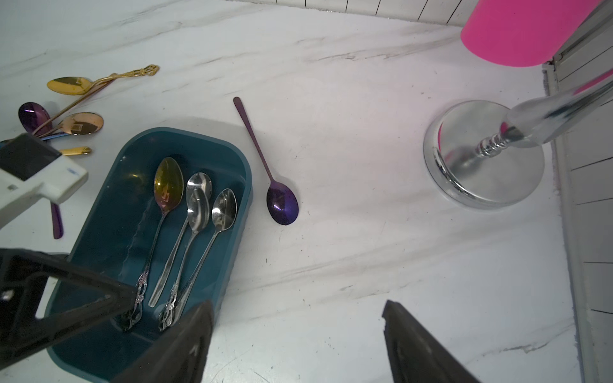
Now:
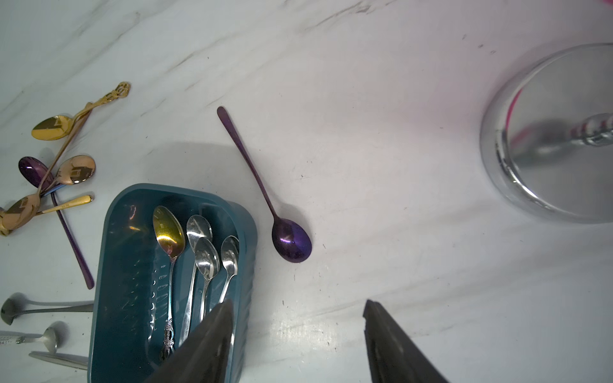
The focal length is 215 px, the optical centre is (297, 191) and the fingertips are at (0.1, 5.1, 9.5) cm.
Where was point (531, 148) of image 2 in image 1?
[456, 163]
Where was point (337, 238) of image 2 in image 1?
[320, 208]
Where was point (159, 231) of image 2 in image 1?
[159, 183]
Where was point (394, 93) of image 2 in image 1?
[368, 111]
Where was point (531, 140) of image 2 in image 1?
[455, 158]
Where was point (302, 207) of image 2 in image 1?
[294, 180]
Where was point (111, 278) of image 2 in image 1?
[99, 221]
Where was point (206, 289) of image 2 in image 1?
[191, 242]
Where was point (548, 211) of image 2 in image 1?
[468, 198]
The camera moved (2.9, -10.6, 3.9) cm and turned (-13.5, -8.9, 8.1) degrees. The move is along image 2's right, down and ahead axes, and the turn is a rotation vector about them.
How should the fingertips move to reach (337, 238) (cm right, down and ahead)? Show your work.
In image 1: (320, 208)
Lens distortion: small
Without the rotation = (320, 208) rotated by (13.5, 8.9, -8.1) degrees = (354, 151)
Disparity in y = 151 - 238 = -87 px
Pixels from centre = 151 - 191 = -40 px
Depth = (focal length * move down - pixels from centre * move ahead) / disparity = (215 * (-10.6) - (-40) * 3.9) / (-87) = (-2279 - (-156)) / (-87) = -2123 / (-87) = 24.4 cm
Right of the camera ≈ 4.6 cm
Down from the camera ≈ 5.0 cm
From the fingertips = (right, down, depth) - fingertips = (4.6, 5.0, 24.4) - (0.1, 5.1, 9.5) = (4.5, -0.1, 14.9) cm
Between the fingers? no
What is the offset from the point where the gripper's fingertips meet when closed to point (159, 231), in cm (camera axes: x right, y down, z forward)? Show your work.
In image 1: (159, 183)
Lens distortion: small
Without the rotation = (159, 183) rotated by (13.5, 8.9, -8.1) degrees = (196, 150)
Disparity in y = 150 - 231 = -81 px
Pixels from centre = 150 - 191 = -41 px
Depth = (focal length * move down - pixels from centre * move ahead) / disparity = (215 * (-10.6) - (-41) * 3.9) / (-81) = (-2279 - (-159.9)) / (-81) = -2119.1 / (-81) = 26.2 cm
Right of the camera ≈ -16.8 cm
Down from the camera ≈ 4.6 cm
From the fingertips = (right, down, depth) - fingertips = (-16.8, 4.6, 26.2) - (0.1, 5.1, 9.5) = (-16.9, -0.5, 16.7) cm
Between the fingers? no
